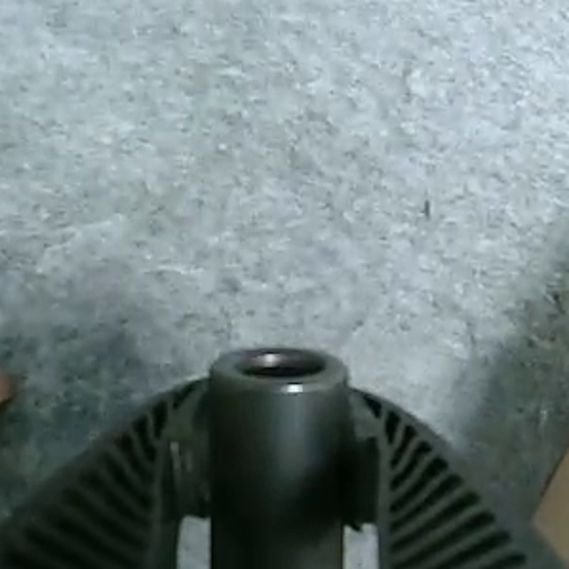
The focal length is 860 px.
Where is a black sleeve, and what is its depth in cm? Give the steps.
Pixel: (278, 490)
Endpoints: (212, 498), (353, 494)
Size in the image = sqrt((353 - 212)^2 + (498 - 494)^2) = 141 px
True size: about 1.9 cm
Depth = focal length * true size / size in the image = 860 * 1.9 / 141 = 11.6 cm
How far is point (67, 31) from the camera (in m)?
0.250
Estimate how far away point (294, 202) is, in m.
0.237
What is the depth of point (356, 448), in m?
0.114
